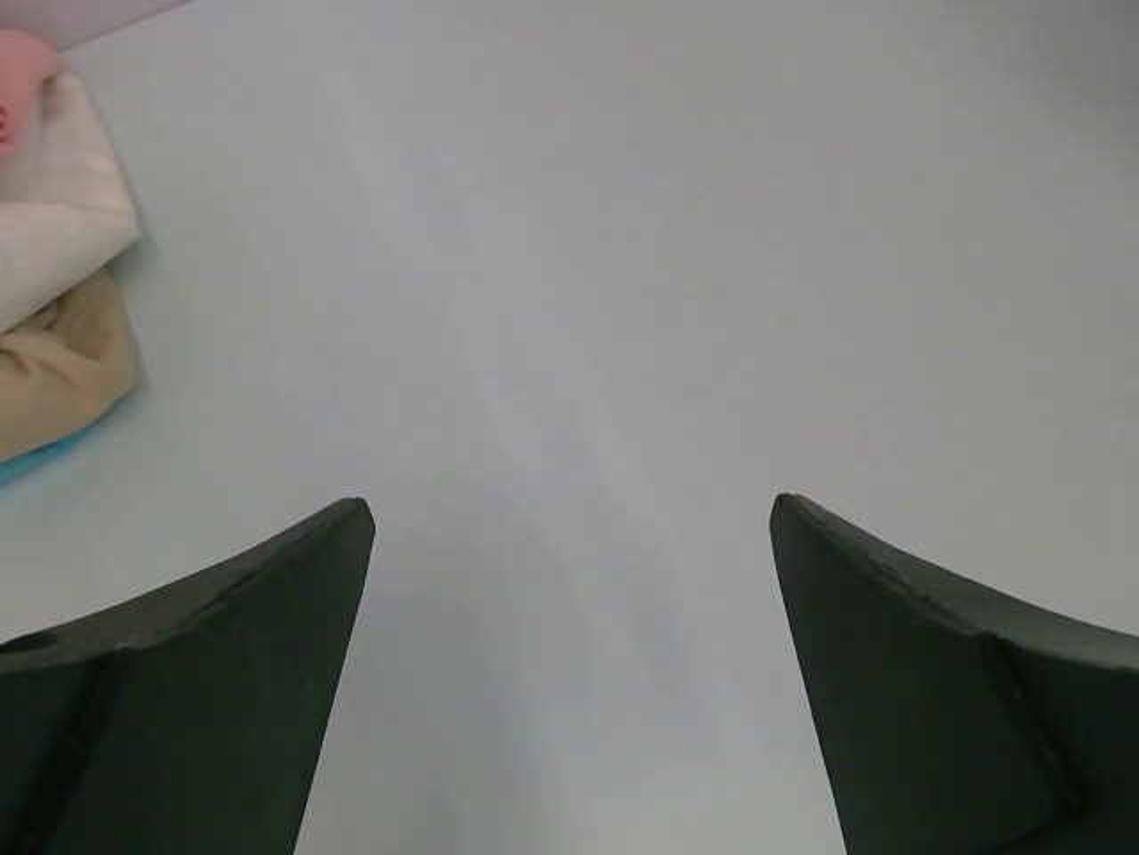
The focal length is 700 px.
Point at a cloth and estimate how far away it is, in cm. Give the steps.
Pixel: (68, 357)
Edge pixels: (26, 321), (91, 422)
Apparent size = √((91 - 26)² + (422 - 321)²) = 120 px
Real size ≈ 5.0 cm
Depth = focal length × real size / apparent size = 700 × 5.0 / 120 = 29.2 cm
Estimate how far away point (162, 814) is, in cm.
7.7
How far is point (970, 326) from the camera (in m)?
0.33
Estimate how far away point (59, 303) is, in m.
0.33
